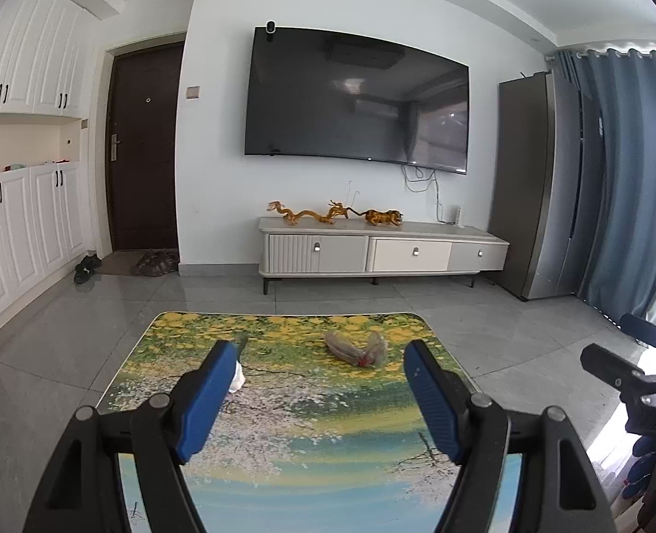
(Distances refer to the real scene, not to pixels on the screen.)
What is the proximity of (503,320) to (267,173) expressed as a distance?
1757 millimetres

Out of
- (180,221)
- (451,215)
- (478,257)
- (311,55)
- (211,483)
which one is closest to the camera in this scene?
(211,483)

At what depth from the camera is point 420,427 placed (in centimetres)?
32.9

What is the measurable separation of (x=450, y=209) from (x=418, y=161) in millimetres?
491

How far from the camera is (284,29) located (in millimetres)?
1322

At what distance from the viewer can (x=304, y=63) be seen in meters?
1.431

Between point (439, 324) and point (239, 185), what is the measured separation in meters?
1.466

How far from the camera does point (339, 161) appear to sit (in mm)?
1746

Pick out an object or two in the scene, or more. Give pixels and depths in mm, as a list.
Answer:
- table (278, 487): 238 mm
- crumpled wrapper (355, 350): 445 mm

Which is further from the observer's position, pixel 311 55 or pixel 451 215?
pixel 451 215

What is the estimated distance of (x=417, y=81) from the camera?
1582mm

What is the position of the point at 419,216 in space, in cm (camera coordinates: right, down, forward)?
(67.6, -37.0, 200.7)

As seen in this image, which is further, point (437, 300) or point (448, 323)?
point (437, 300)

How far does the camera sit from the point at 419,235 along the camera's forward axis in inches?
68.00

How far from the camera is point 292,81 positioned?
1.463 meters

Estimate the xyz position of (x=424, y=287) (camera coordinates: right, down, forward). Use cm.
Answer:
(68.4, 14.8, 192.4)

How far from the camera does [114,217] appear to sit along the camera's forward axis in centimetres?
211.6

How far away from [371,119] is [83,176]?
7.935ft
